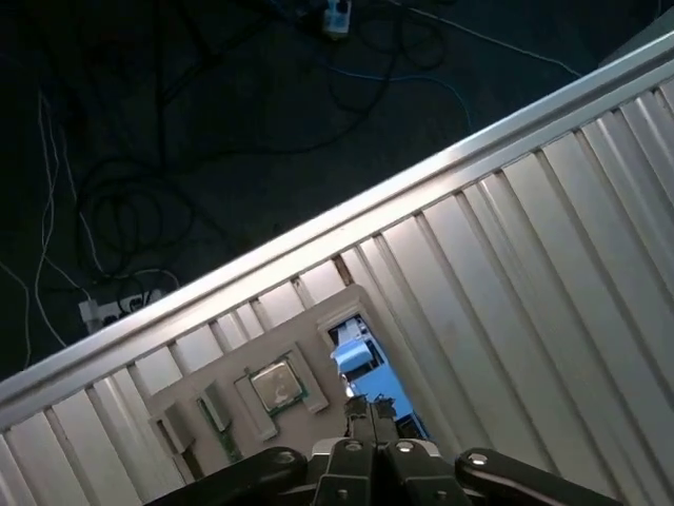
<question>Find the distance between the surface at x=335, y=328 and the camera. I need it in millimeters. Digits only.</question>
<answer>318</answer>
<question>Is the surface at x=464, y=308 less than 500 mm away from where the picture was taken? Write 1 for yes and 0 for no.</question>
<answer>1</answer>
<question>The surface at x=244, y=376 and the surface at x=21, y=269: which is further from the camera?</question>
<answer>surface at x=21, y=269</answer>
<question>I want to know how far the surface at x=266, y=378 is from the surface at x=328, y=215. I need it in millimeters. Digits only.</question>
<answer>143</answer>
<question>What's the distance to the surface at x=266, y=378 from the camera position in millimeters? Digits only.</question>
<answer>332</answer>
